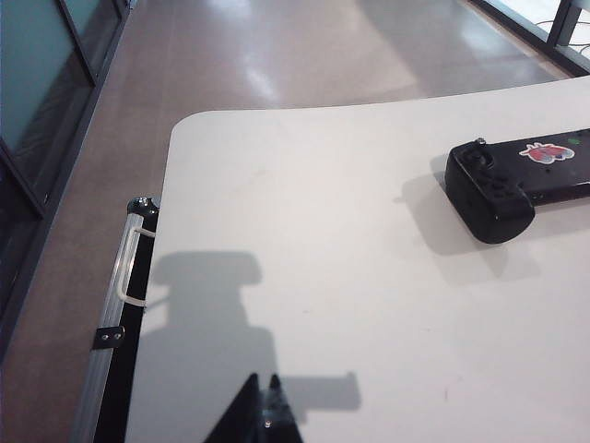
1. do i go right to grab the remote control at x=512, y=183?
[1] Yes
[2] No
[1] Yes
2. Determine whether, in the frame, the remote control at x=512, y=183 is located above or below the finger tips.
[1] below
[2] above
[2] above
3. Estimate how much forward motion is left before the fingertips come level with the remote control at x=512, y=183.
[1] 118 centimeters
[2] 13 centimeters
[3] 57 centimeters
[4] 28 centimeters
[4] 28 centimeters
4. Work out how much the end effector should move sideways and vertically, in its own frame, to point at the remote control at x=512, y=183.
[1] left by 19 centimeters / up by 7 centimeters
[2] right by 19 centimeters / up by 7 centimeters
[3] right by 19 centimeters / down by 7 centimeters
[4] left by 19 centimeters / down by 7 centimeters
[3] right by 19 centimeters / down by 7 centimeters
